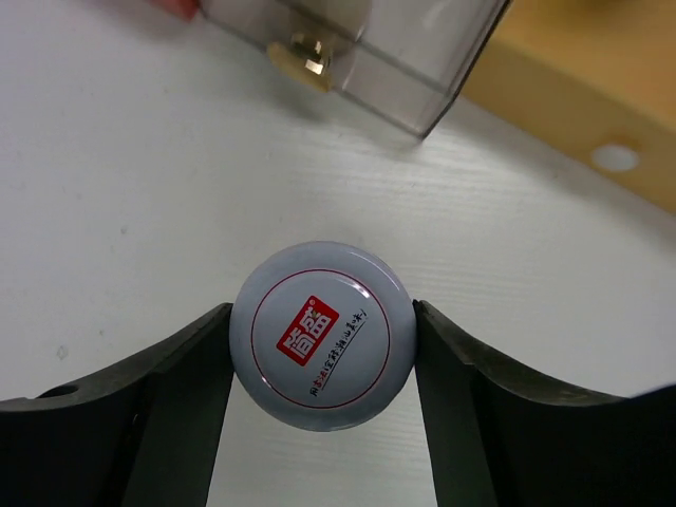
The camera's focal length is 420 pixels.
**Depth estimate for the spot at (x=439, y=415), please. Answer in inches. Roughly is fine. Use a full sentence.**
The spot at (x=439, y=415) appears at a camera distance of 4 in.

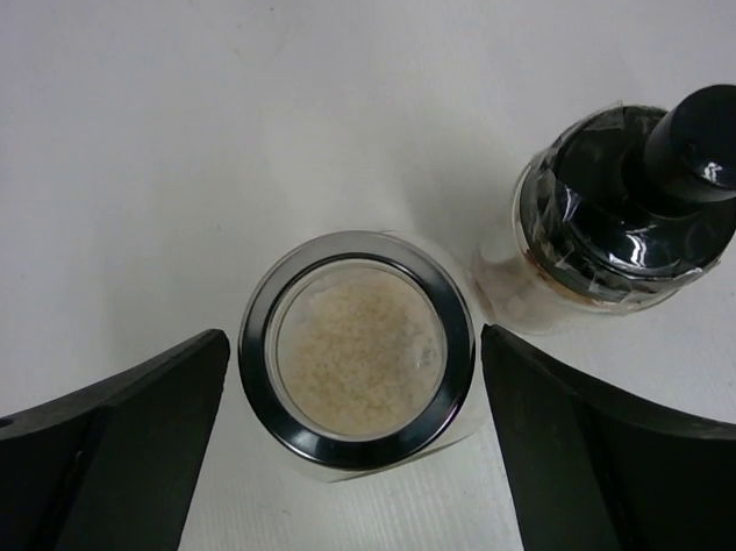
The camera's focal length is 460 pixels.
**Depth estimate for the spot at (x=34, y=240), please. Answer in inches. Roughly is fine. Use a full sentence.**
The spot at (x=34, y=240) appears at a camera distance of 10 in.

